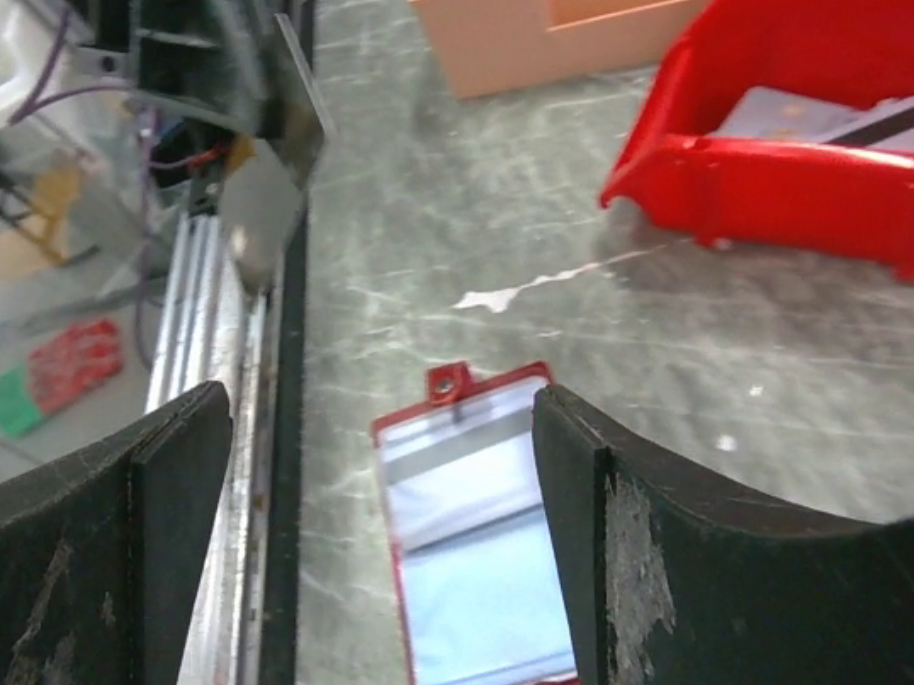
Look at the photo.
Query: would 7 cm of forward travel leave the gripper short of the card holder seen at (471, 548)
Write 1 for yes and 0 for no.
Result: 0
Query: Is the gripper currently to the right of the card holder seen at (471, 548), so that it must move left? Write 1 for yes and 0 for no.
Result: 0
